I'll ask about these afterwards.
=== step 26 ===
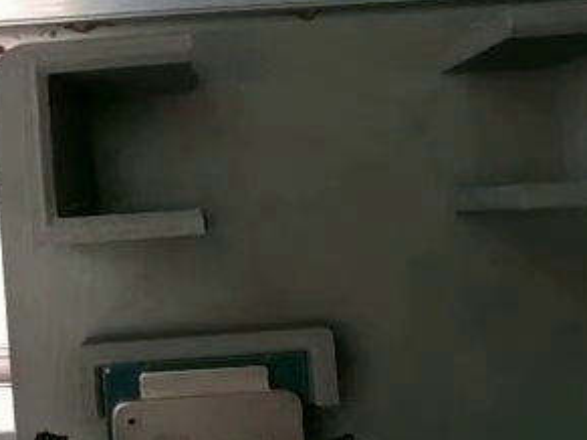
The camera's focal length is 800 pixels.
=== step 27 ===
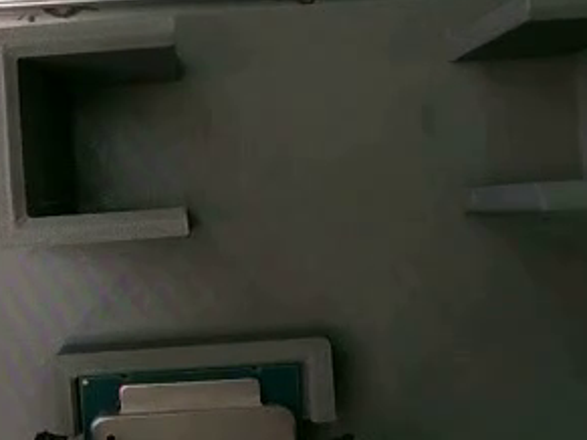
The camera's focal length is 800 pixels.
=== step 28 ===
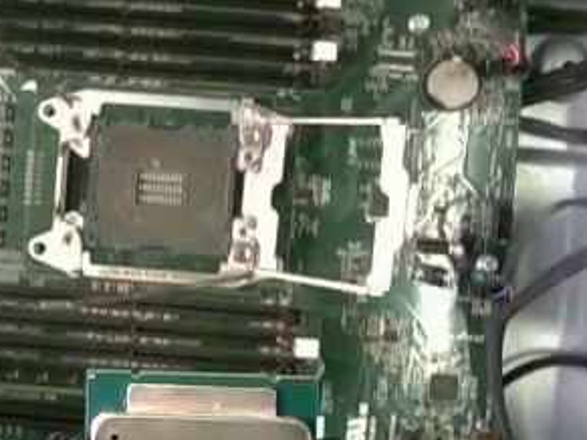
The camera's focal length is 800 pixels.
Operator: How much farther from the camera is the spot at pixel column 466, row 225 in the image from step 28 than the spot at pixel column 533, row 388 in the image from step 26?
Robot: 14.0 centimeters
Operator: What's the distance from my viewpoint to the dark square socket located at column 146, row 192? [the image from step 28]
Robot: roughly 31.9 centimeters
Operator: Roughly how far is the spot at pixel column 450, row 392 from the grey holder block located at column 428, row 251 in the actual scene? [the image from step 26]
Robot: roughly 3.4 centimeters
